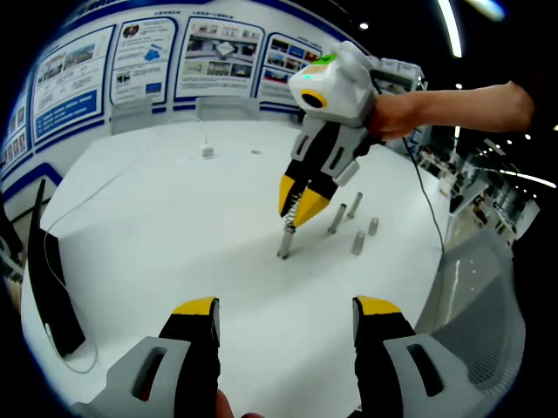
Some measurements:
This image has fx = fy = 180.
<question>I'd like the distance from the camera to the point at (276, 134).
A. 85.6 cm
B. 19.7 cm
C. 41.1 cm</question>
<answer>A.</answer>
<question>Depth to the point at (156, 313), please.
A. 9.9 cm
B. 14.7 cm
C. 21.9 cm</question>
<answer>B.</answer>
<question>Along the viewing direction, how far away is the spring seen at (294, 208)?
A. 37.0 cm
B. 12.5 cm
C. 21.5 cm
D. 63.9 cm</question>
<answer>C.</answer>
<question>Give the depth of the point at (376, 218) relative to the camera.
A. 16.8 cm
B. 25.0 cm
C. 37.2 cm
D. 55.4 cm</question>
<answer>C.</answer>
<question>What's the distance from my viewpoint to the point at (329, 197)?
A. 6.7 cm
B. 11.3 cm
C. 19.0 cm</question>
<answer>C.</answer>
